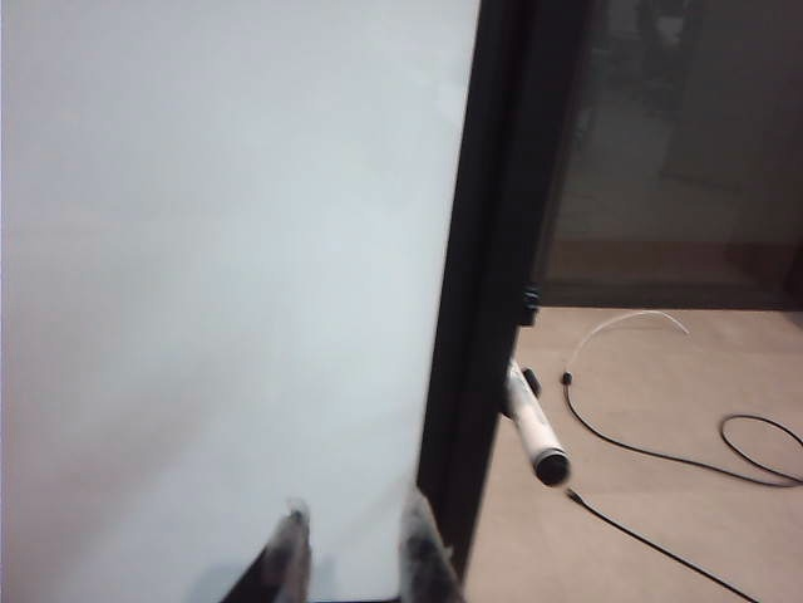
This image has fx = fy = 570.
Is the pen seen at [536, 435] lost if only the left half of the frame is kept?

yes

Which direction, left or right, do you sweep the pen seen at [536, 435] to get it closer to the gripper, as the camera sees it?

left

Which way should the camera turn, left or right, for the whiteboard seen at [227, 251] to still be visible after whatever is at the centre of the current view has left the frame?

left

